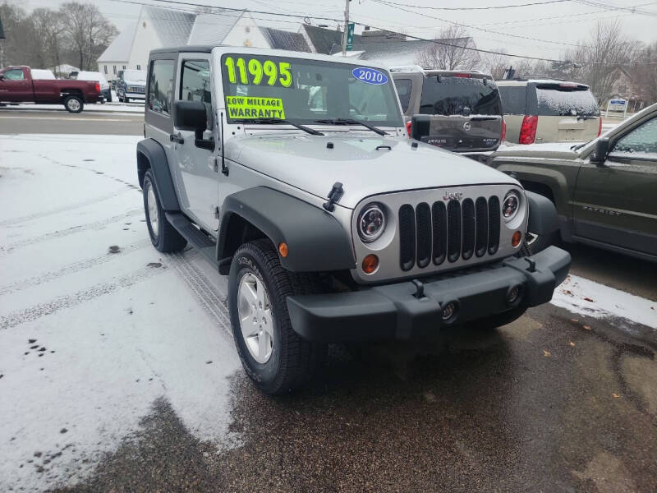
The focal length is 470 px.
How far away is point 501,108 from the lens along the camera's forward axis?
745cm

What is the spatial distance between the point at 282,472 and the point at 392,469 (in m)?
0.53

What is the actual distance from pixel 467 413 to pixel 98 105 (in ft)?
105

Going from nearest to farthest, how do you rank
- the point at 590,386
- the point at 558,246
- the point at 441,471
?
the point at 441,471
the point at 590,386
the point at 558,246

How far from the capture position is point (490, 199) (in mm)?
2689

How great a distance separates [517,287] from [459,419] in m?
0.80

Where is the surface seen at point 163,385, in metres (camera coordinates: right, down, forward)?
(-0.99, 0.83, 2.84)

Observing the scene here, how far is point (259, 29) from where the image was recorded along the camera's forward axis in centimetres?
5478

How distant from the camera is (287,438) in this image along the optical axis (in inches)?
97.3

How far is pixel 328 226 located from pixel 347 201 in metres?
0.16

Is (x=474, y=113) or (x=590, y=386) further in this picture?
(x=474, y=113)

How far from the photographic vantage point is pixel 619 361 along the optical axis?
3.25 m

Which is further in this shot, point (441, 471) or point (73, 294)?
point (73, 294)

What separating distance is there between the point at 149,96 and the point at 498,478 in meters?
4.87

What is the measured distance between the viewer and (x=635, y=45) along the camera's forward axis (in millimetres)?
44781

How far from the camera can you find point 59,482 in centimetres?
213

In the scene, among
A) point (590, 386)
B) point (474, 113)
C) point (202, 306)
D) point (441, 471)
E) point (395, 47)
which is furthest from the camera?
point (395, 47)

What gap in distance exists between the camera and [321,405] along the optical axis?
8.97 ft

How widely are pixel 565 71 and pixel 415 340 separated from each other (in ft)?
187

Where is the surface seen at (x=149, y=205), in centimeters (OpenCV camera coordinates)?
(-200, -46, 528)

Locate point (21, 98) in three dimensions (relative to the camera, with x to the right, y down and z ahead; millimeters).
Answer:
(-13859, -6698, 21438)

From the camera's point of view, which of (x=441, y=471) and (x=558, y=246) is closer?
(x=441, y=471)

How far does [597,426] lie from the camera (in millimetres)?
2600
